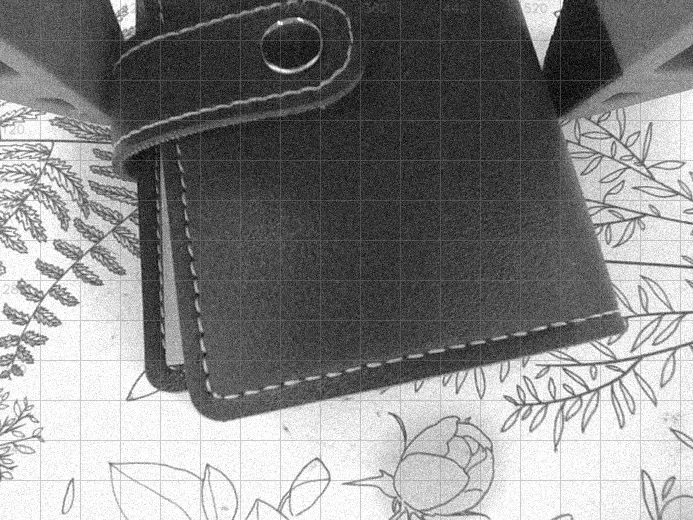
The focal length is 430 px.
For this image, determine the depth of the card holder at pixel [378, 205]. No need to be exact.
7 cm, roughly.
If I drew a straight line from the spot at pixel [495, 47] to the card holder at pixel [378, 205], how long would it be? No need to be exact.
Best guess: 3 cm.
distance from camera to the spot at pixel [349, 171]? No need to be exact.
It's 7 cm away.
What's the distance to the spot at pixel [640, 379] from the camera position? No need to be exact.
That's 8 cm.
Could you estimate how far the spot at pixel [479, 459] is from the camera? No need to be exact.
It's roughly 8 cm from the lens.
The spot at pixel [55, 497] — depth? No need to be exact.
It's about 8 cm away.
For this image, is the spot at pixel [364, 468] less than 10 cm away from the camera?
Yes
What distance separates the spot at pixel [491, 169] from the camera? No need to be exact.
That's 7 cm.
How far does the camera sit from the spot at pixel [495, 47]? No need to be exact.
Close to 7 cm.
